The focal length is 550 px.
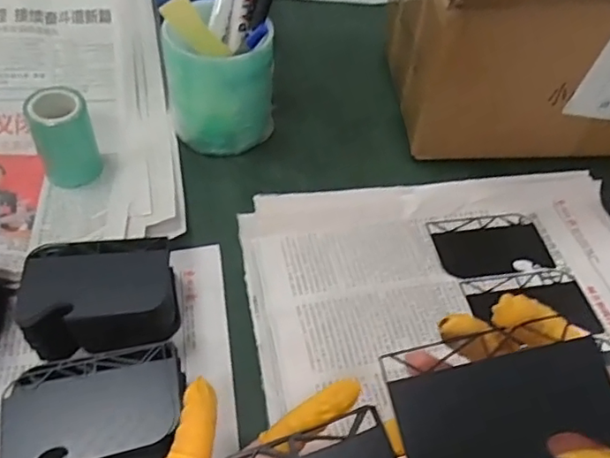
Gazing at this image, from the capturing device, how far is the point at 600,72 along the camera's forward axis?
415 mm

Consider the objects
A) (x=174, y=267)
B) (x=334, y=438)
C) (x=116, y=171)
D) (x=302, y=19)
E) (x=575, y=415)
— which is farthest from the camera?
(x=302, y=19)

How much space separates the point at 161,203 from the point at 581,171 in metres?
0.334

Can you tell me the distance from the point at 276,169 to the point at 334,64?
16.3 cm

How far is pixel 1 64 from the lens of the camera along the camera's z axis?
0.446m

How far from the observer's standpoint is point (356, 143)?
49.4cm

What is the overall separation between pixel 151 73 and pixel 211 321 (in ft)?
0.775

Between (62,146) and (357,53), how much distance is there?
31.4 cm

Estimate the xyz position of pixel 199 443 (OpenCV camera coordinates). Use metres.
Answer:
(-0.050, 0.100, 0.256)

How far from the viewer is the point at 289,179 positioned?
45.9 cm

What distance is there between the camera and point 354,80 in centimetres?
55.3

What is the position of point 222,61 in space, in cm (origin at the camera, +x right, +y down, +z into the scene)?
(-6.1, -12.2, 40.9)

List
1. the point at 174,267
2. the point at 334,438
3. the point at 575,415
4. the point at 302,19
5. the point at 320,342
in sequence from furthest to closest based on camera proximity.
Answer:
1. the point at 302,19
2. the point at 174,267
3. the point at 320,342
4. the point at 334,438
5. the point at 575,415

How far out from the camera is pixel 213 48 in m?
0.414

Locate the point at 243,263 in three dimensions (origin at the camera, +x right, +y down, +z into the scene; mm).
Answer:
(-44, 25, 395)

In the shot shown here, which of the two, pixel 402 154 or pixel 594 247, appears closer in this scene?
pixel 594 247

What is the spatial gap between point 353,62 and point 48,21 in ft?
0.930

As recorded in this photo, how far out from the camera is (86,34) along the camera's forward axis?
46.1 cm

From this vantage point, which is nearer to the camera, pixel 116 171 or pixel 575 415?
pixel 575 415

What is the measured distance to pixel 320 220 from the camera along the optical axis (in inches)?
16.45

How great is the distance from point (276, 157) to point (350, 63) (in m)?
0.157

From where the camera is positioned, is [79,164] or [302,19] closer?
[79,164]

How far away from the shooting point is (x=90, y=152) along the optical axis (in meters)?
0.419
